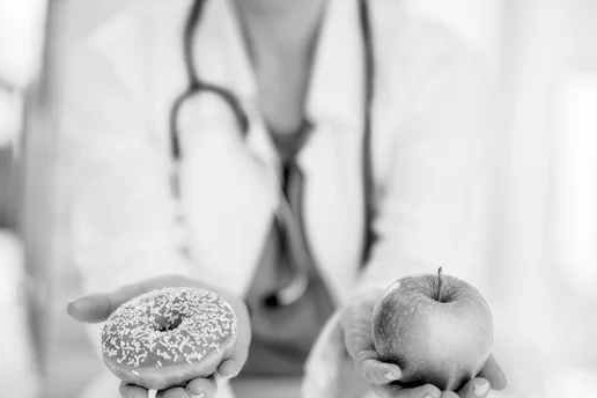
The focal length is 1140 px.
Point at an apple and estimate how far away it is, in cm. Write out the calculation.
Location: (433, 330)
Edge pixels: (378, 300), (486, 359)
Apparent span = sqrt((486 - 378)^2 + (359 - 300)^2) = 123 px
Actual span: about 7.8 cm
Depth = focal length * actual span / apparent span = 1140 * 7.8 / 123 = 72.3 cm
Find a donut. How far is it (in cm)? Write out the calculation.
Location: (169, 337)
Edge pixels: (103, 353), (236, 321)
Apparent span = sqrt((236 - 103)^2 + (353 - 321)^2) = 137 px
Actual span: about 8.7 cm
Depth = focal length * actual span / apparent span = 1140 * 8.7 / 137 = 72.4 cm
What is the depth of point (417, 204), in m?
0.978
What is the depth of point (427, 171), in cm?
98.9
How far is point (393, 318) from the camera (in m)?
0.728
